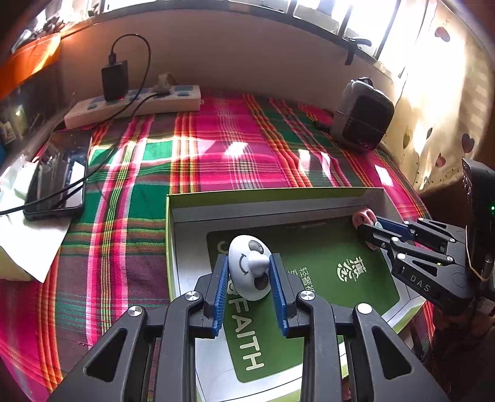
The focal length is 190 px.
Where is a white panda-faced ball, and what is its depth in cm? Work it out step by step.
Location: (248, 253)
Opposite edges: (249, 235), (249, 300)
Size in pixels = 300 - 235 = 65 px
Real size ≈ 4.4 cm
Depth = focal length · real size / size in pixels = 190 · 4.4 / 65 = 12.9 cm
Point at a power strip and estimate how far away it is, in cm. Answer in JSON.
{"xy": [184, 98], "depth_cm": 25.3}
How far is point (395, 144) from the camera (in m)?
0.45
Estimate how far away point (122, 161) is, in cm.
17.9
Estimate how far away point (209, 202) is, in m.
0.14
